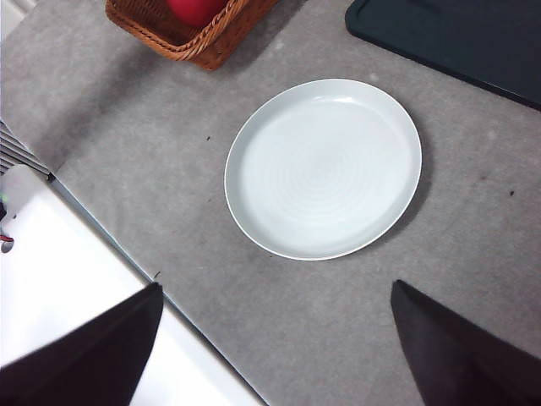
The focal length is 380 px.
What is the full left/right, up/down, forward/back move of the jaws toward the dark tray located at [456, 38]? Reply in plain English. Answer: 0.172 metres right, 0.085 metres up and 0.295 metres forward in the hand's frame.
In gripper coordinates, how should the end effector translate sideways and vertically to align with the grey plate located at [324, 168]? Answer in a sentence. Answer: The alignment correction needed for the grey plate located at [324, 168] in gripper coordinates is 0.045 metres right and 0.030 metres down.
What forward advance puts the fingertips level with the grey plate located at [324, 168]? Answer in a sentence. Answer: I'd say 0.248 metres.
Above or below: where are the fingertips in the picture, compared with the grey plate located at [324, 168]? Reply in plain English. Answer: The fingertips appear below the grey plate located at [324, 168] in the picture.
